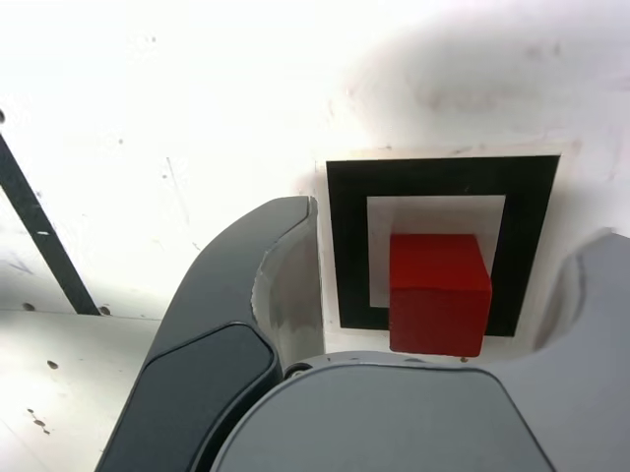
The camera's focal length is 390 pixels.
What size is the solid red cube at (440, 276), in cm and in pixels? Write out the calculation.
True size: about 5.5 cm
Opposite edges: (439, 354), (441, 234)
Apparent size = sqrt((441 - 439)^2 + (354 - 234)^2) = 120 px
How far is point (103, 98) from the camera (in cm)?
17.8
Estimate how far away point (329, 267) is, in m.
0.209
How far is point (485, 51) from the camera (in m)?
0.141
